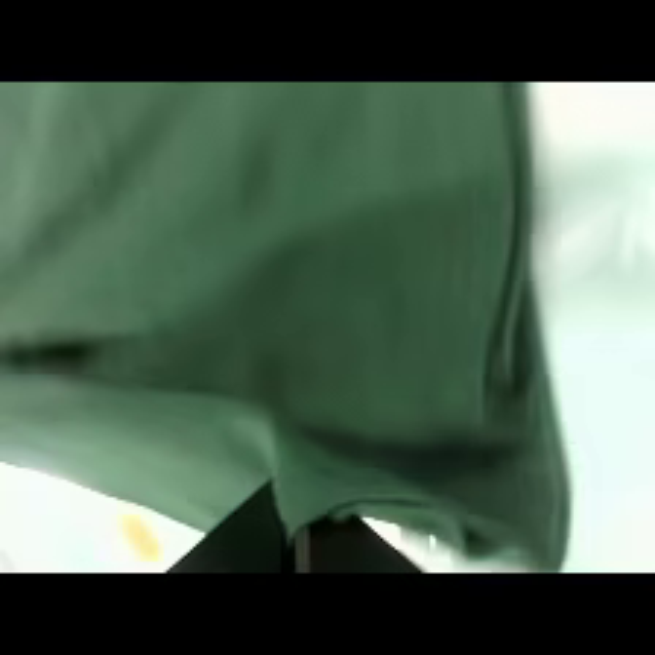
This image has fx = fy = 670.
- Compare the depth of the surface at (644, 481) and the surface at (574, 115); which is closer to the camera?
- Between the surface at (644, 481) and the surface at (574, 115), the one that comes first in depth is the surface at (574, 115).
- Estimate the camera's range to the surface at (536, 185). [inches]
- The distance between the camera and the surface at (536, 185) comes out to 6.8 inches.
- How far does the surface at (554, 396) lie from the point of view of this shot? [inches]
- The surface at (554, 396) sits 7.6 inches from the camera.
